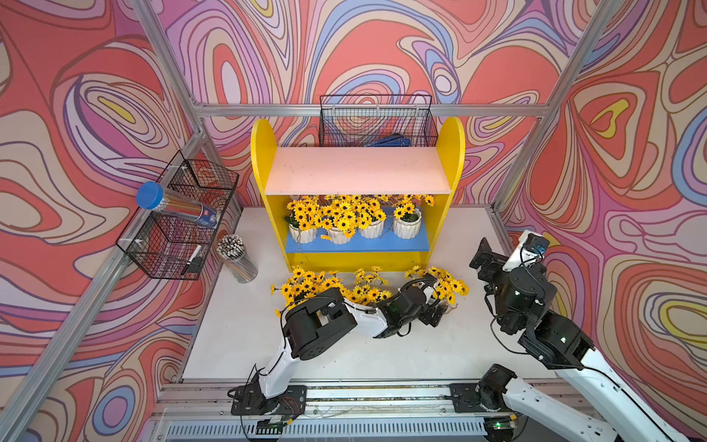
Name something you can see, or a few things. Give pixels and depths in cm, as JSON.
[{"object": "blue capped pencil tube", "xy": [151, 195], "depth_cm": 63.4}, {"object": "blue object in rear basket", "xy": [396, 140], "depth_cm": 90.4}]
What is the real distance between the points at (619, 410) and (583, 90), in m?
0.839
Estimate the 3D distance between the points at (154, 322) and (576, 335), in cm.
97.6
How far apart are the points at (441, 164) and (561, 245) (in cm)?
49.4
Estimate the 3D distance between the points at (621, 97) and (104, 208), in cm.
125.8
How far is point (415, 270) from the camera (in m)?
0.902
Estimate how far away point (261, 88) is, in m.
0.875
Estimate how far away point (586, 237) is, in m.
0.779
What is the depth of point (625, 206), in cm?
66.6
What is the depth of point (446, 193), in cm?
71.3
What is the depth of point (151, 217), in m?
0.682
